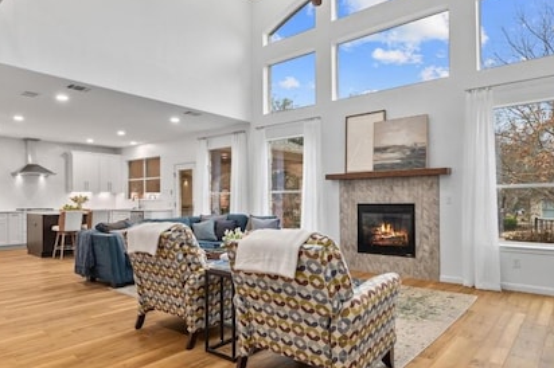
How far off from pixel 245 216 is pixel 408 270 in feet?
9.55

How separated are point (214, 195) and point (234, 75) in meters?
2.73

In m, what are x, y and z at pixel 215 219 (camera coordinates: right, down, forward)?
(-1.16, 0.67, 6.98)

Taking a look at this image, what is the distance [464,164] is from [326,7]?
361 centimetres

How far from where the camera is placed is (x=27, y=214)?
8130mm

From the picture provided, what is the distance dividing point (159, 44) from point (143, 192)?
5438 mm

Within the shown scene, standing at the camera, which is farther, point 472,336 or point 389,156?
point 389,156

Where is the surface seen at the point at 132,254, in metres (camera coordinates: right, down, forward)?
(-1.23, 0.60, 3.12)

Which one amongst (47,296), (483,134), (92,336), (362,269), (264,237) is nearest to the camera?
(264,237)

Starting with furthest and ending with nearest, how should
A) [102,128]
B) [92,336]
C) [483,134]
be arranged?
1. [102,128]
2. [483,134]
3. [92,336]

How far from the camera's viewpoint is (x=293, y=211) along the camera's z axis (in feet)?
24.4

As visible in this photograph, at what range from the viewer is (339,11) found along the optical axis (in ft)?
22.5

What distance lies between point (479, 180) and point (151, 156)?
7795mm

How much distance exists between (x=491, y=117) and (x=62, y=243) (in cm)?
751

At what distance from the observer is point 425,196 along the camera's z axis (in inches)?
225

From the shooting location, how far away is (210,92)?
6732 mm

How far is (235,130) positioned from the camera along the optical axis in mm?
8062

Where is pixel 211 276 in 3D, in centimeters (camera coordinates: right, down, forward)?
(-52, 72, 291)

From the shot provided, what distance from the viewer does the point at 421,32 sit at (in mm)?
6066

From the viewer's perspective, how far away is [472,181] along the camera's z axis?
525 cm

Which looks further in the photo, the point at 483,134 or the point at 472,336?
the point at 483,134

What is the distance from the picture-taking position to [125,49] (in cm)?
536
